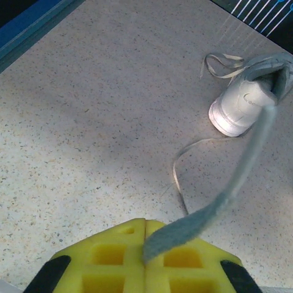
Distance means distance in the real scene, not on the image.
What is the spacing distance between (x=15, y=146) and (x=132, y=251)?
0.945 ft

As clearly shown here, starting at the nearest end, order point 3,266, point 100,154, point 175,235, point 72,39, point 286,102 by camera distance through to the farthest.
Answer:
point 175,235 < point 3,266 < point 100,154 < point 72,39 < point 286,102

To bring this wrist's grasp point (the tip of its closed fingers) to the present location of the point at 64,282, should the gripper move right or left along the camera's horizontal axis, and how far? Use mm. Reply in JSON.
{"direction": "left", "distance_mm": 18}

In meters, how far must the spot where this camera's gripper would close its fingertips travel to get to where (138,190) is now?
0.242

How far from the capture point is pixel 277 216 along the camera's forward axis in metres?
0.395

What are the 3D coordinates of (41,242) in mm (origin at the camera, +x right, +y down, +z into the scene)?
(-120, 110, 269)

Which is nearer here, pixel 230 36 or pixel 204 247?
pixel 204 247

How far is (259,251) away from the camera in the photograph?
356mm

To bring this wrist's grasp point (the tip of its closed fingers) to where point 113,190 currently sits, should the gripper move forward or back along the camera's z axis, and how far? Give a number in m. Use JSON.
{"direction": "forward", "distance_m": 0.228}

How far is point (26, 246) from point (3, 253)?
2.3 centimetres

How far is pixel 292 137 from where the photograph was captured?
0.490 m

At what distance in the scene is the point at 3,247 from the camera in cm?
25.4

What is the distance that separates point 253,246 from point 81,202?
263mm

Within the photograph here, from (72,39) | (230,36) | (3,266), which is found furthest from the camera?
(230,36)

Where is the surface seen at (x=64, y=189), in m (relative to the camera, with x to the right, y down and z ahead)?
(-0.104, 0.055, 0.301)

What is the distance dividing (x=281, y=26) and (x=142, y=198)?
57.2 centimetres

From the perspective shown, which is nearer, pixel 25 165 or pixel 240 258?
pixel 25 165

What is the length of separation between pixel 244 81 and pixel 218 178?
156 mm

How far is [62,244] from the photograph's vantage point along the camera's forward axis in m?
0.274

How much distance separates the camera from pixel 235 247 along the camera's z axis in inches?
13.66

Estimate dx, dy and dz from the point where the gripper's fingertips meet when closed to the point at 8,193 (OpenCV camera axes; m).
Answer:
(-0.163, 0.022, 0.184)

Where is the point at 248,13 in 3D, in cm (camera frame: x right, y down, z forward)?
(25.8, -33.7, 59.9)

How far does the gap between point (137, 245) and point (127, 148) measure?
286 millimetres

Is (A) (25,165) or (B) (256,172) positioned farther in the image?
(B) (256,172)

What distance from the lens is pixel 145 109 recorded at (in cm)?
39.5

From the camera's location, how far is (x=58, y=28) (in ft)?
1.334

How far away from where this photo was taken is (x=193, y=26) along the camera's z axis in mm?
534
